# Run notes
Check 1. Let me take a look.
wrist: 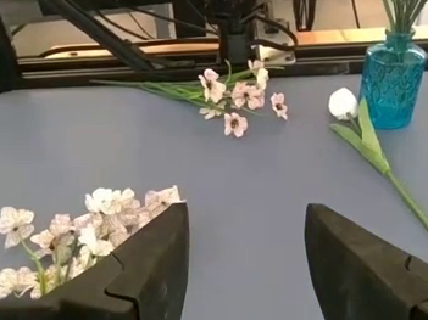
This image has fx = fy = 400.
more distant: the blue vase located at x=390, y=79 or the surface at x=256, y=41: the surface at x=256, y=41
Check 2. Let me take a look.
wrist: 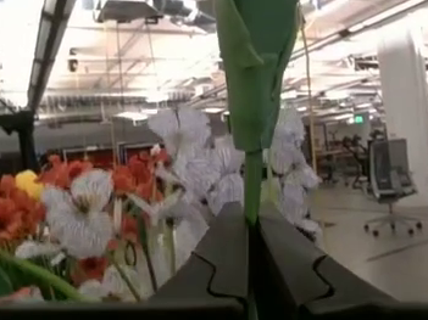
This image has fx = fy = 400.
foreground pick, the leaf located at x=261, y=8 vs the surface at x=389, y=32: the leaf located at x=261, y=8
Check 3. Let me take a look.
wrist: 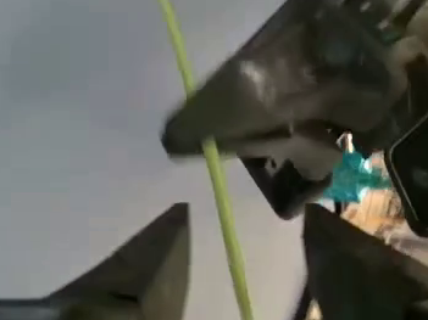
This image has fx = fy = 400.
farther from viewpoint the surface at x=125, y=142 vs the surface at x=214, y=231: the surface at x=214, y=231
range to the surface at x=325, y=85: 15 centimeters
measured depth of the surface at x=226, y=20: 31 centimeters
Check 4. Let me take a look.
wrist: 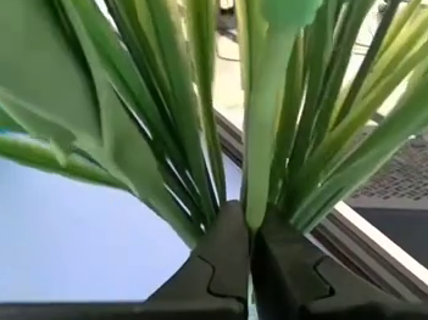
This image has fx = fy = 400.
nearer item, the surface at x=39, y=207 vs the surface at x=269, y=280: the surface at x=269, y=280
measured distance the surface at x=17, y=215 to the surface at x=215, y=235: 28 centimeters
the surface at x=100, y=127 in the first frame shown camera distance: 50 centimeters
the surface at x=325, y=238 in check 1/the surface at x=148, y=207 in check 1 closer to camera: the surface at x=325, y=238 in check 1
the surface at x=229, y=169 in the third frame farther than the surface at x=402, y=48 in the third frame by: 21 centimeters
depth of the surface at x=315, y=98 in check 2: 490 centimeters
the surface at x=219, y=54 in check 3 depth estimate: 31 centimeters
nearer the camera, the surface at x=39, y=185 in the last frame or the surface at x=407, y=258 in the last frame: the surface at x=407, y=258 in the last frame
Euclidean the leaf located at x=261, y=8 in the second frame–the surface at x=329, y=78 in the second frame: 509 centimeters
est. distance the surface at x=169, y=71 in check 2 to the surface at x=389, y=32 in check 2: 264 centimeters
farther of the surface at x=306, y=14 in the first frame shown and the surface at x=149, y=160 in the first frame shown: the surface at x=306, y=14 in the first frame shown
